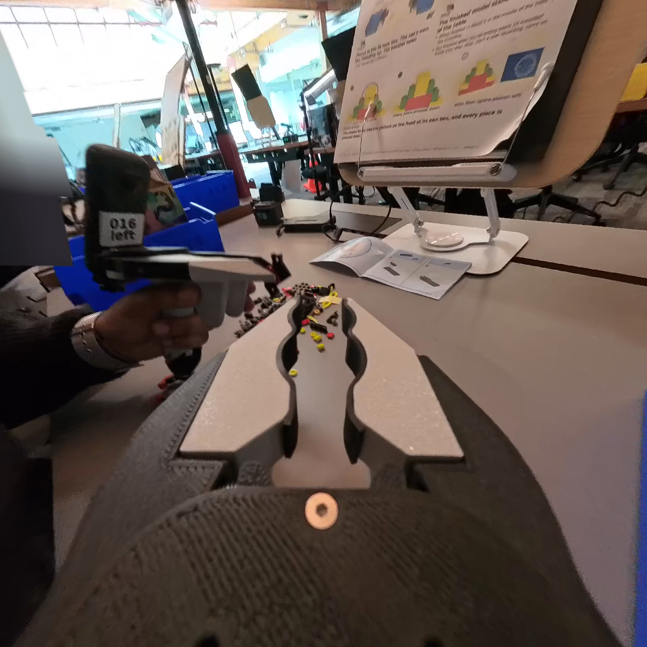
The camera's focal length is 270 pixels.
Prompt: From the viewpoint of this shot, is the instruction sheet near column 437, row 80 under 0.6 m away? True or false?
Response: True.

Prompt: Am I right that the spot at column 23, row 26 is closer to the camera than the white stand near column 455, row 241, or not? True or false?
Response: False.

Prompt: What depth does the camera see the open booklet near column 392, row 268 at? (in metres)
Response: 0.44

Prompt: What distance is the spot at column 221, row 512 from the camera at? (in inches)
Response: 2

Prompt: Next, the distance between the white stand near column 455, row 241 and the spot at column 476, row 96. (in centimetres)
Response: 20

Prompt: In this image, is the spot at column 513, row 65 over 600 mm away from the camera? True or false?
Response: False.

